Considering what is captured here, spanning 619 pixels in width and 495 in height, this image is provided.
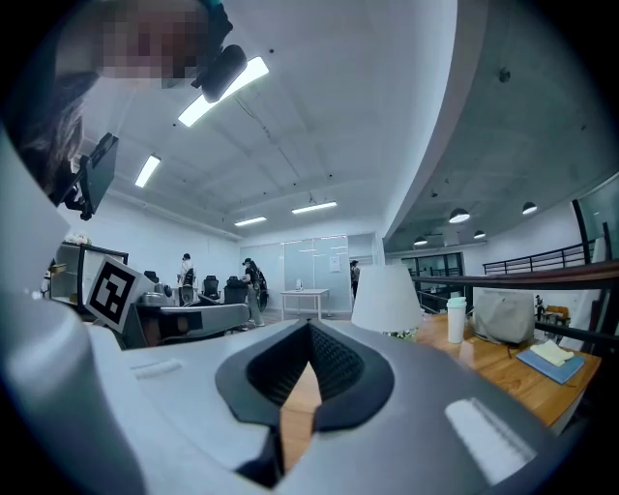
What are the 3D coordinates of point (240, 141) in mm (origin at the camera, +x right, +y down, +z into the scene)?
(-1404, -2153, 2418)

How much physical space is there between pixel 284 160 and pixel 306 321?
3.71 meters

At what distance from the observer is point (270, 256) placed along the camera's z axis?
16.794ft

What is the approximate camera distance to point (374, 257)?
14.026ft

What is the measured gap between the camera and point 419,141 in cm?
109.4

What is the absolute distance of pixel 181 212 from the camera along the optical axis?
10.943 ft

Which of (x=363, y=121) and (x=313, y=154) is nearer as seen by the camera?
(x=363, y=121)

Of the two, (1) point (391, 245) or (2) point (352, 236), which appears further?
(1) point (391, 245)

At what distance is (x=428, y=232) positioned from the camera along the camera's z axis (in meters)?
4.93

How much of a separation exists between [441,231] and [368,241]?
3463 millimetres

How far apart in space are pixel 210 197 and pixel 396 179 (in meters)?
5.19

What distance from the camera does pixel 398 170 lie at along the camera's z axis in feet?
6.45

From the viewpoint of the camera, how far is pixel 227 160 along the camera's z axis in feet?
9.38

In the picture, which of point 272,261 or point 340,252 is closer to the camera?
point 340,252

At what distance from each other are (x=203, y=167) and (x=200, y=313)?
13.968 ft

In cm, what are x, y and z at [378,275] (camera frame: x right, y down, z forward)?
(18.2, 7.2, 36.2)

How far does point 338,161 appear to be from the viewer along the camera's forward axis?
10.373ft
